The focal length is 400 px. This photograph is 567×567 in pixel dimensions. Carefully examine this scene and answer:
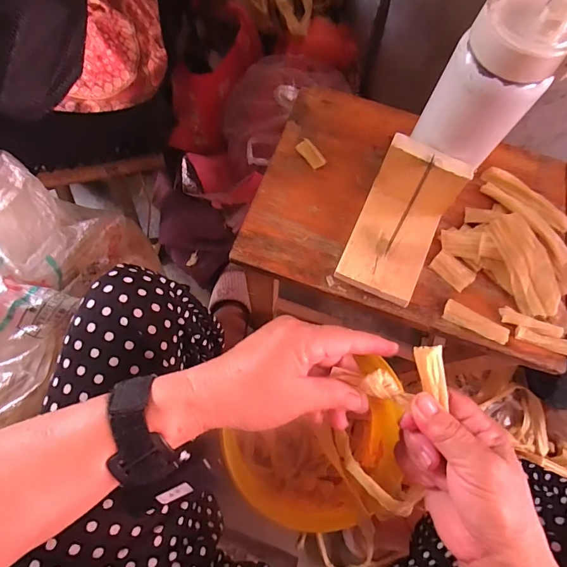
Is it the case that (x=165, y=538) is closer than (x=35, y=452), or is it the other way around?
(x=35, y=452)

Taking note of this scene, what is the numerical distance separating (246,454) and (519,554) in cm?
45.0

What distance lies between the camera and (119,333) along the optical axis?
0.335m

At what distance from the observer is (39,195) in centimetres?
54.3

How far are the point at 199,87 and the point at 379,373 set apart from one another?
58.3cm

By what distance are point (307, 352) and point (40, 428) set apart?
0.175 meters

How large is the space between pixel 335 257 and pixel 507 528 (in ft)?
0.833

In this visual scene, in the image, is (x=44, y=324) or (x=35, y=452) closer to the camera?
(x=35, y=452)

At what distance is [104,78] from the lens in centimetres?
50.5

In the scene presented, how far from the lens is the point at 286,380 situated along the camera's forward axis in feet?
0.846

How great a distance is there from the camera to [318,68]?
69.5 cm

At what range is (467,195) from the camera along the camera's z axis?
0.435 metres

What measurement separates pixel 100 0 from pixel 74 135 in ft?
0.910

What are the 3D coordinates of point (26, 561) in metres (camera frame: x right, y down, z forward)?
(-0.193, 0.208, 0.301)

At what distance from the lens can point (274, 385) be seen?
0.835 feet

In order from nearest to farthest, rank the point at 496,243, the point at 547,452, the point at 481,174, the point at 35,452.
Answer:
the point at 35,452 < the point at 496,243 < the point at 481,174 < the point at 547,452

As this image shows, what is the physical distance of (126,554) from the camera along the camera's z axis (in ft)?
1.020

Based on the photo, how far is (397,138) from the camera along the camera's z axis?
0.361m

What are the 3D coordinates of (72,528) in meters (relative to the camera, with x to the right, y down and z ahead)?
(-0.159, 0.184, 0.303)

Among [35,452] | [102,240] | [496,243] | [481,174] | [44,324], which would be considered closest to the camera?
[35,452]

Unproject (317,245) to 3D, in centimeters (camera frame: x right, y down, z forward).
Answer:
(3.5, -3.9, 41.2)

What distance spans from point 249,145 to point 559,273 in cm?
47.8

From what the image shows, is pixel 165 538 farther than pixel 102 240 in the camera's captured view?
No
